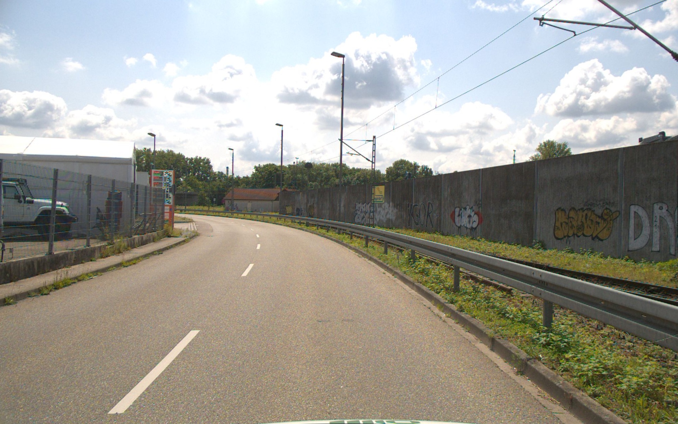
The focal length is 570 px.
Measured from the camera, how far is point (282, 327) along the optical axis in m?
7.08

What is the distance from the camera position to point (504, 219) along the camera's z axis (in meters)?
30.3

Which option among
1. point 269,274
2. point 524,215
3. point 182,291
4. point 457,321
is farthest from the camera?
point 524,215

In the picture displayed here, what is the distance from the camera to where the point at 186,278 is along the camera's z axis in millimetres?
12046

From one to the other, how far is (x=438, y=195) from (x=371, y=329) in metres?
33.4

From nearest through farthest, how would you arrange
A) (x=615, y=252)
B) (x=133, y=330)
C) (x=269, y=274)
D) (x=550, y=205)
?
(x=133, y=330)
(x=269, y=274)
(x=615, y=252)
(x=550, y=205)

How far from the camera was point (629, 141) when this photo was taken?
832 inches

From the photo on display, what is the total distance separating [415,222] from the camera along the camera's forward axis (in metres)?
44.5

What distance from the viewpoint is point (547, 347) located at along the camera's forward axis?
570 centimetres

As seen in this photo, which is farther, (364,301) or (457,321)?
(364,301)

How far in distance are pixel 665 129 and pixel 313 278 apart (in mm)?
14433

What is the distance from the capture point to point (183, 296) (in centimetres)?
965

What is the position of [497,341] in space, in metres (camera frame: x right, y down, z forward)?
(1.72, 1.42, 6.42)

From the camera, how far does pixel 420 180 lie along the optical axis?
142 feet

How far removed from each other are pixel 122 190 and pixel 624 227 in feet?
59.3

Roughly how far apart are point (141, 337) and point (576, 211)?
70.1 ft

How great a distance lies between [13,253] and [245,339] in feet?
23.9

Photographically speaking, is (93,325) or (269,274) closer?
(93,325)

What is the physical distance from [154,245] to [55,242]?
7.58 metres

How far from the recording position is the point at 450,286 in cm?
1035

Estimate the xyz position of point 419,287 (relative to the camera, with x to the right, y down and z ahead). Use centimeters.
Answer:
(141, 142, 1072)

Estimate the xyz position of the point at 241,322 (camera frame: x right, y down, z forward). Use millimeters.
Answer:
(-1328, 1394, 7312)
